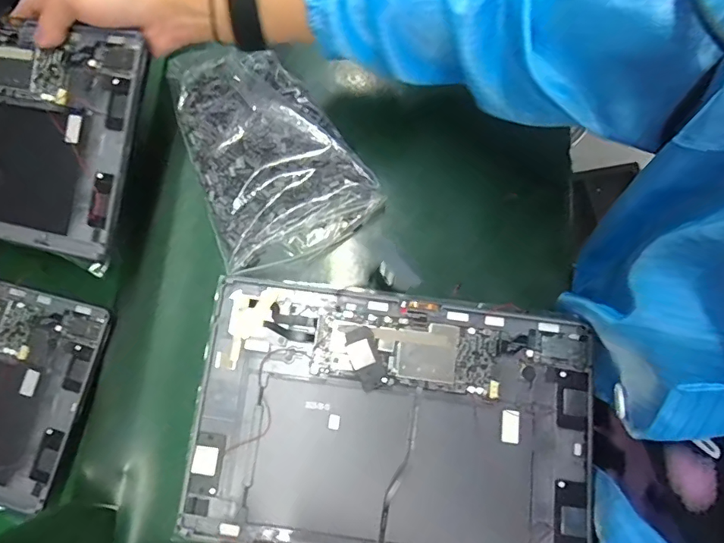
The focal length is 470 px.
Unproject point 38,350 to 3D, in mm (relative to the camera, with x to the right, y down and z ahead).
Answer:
(-272, 67, 377)

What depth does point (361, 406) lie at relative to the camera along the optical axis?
0.316 m

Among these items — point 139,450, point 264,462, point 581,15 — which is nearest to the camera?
point 581,15

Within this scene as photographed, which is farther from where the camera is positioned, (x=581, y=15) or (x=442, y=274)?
(x=442, y=274)

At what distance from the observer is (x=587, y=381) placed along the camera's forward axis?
0.330 metres

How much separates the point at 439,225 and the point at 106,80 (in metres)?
0.292

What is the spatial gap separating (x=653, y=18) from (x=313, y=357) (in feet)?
0.841

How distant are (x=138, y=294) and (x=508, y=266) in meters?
0.323

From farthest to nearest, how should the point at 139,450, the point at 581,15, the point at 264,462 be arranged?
the point at 139,450 > the point at 264,462 > the point at 581,15

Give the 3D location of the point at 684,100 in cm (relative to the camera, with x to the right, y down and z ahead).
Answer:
(16.1, -8.6, 25.4)

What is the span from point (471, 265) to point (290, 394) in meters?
0.198

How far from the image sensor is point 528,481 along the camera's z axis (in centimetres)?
31.4

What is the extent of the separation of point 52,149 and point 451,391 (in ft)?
1.117

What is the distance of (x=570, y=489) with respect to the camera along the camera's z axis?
0.315m

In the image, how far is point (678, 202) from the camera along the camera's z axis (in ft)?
0.922

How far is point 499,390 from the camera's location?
324mm

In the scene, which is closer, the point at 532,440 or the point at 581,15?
the point at 581,15

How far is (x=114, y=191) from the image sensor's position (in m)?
0.330

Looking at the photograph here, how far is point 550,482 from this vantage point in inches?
12.40

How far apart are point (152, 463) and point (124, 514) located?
0.042m

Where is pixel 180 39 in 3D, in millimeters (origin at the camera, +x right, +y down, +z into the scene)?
(-135, -172, 342)

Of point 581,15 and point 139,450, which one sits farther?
point 139,450

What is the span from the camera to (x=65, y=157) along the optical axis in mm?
339
